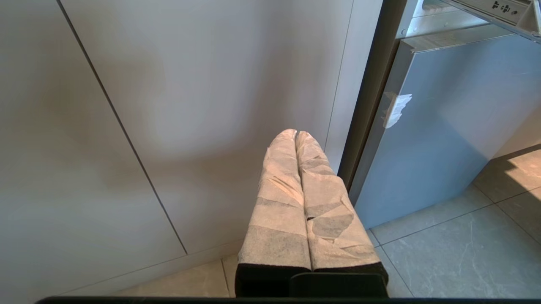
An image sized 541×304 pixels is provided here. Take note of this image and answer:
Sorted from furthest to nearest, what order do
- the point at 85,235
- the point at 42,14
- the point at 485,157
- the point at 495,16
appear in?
the point at 485,157, the point at 85,235, the point at 495,16, the point at 42,14

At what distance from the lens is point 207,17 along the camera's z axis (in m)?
0.43

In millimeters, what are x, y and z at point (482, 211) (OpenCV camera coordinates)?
(925, 251, 1172)

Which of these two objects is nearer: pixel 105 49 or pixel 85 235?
pixel 105 49

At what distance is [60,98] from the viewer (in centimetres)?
43.5

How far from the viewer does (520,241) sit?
1.09 meters

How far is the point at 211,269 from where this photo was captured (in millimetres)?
992

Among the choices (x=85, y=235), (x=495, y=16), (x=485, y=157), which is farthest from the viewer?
(x=485, y=157)

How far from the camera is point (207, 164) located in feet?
2.14

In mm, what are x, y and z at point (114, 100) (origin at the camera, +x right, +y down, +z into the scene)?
(-255, -89, 468)

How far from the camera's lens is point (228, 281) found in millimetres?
963

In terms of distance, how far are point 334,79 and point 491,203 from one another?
1096 mm

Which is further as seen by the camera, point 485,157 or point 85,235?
point 485,157

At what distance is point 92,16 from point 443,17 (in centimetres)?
64.6

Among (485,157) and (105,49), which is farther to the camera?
(485,157)

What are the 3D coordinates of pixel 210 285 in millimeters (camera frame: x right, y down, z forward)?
(-194, 456, 956)

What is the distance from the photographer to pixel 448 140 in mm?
814

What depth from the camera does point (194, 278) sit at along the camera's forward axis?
97.0 centimetres

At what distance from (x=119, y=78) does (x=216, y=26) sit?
0.17 m

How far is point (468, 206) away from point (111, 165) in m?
1.35

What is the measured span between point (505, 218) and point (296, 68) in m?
1.20

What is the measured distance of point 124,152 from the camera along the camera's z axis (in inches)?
21.52

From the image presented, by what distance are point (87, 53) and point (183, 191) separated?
1.223 ft
